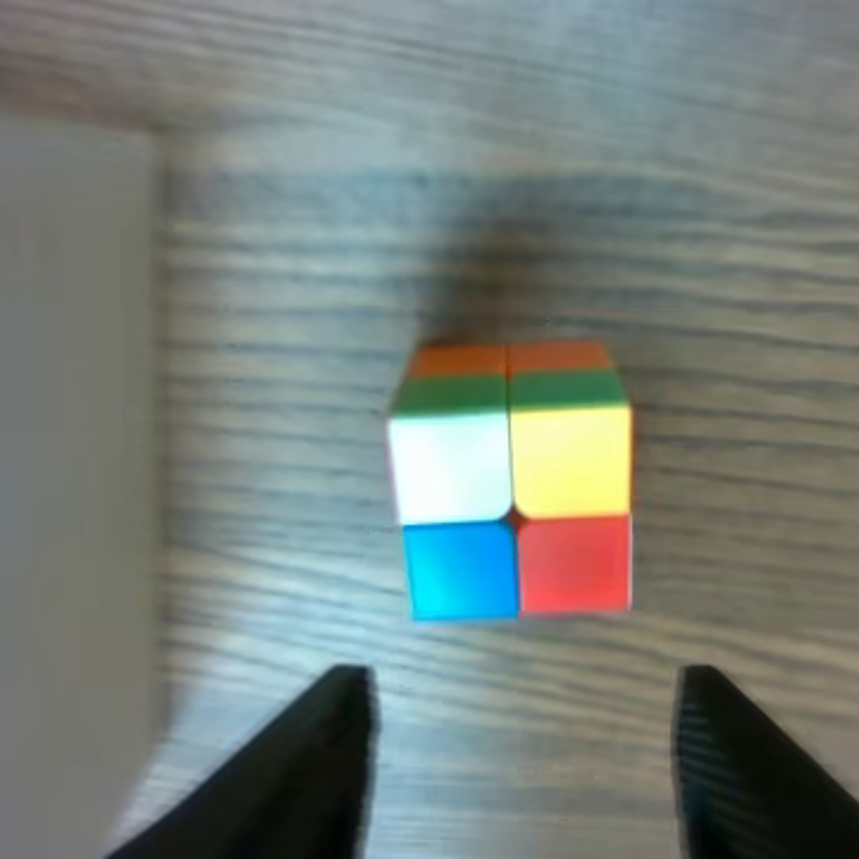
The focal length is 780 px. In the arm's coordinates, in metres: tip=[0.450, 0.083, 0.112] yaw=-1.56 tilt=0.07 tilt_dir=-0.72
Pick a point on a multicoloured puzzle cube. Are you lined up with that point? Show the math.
Multicoloured puzzle cube: at (509, 413)
Where the gripper would land: (497, 472)
Offset right in the picture: about 0.003 m
Offset up in the picture: about 0.013 m
Picture right, in the arm's axes = (cos(yaw), sin(yaw)) = (cos(-1.56), sin(-1.56)) = (0.011, -1.000)
Picture up, in the arm's axes = (-sin(yaw), cos(yaw)) = (1.000, 0.011)
Move = offset right * picture right + offset up * picture up = 0.003 * (0.011, -1.000) + 0.013 * (1.000, 0.011) = (0.013, -0.003) m
Target = tip + move = (0.450, 0.083) + (0.013, -0.003) = (0.463, 0.080) m
Length of the move = sqrt(0.013^2 + (-0.003)^2) = 0.013 m
Lined up (within 0.02 m)? 0.013 < 0.02, so yes
